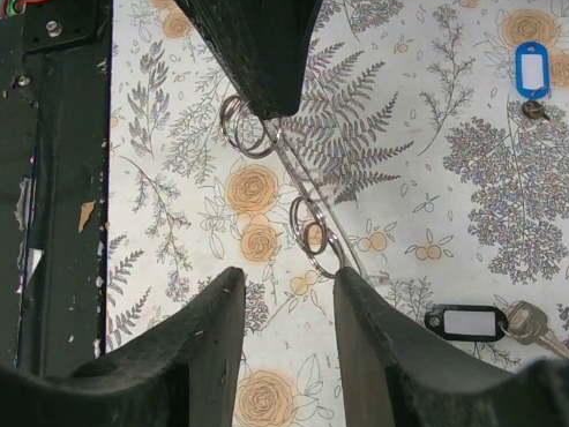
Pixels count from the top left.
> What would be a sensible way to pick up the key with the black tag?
Grip it by its tag
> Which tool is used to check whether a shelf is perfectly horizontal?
A spirit level
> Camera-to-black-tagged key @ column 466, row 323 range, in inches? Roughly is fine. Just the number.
12
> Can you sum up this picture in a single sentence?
A dark gripper is above a white surface printed with flowers and ferns, with metal rings on a thin stand and tagged keys lying to the right.
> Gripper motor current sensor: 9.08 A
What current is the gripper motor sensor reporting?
9.08 A
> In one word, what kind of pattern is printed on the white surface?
Floral
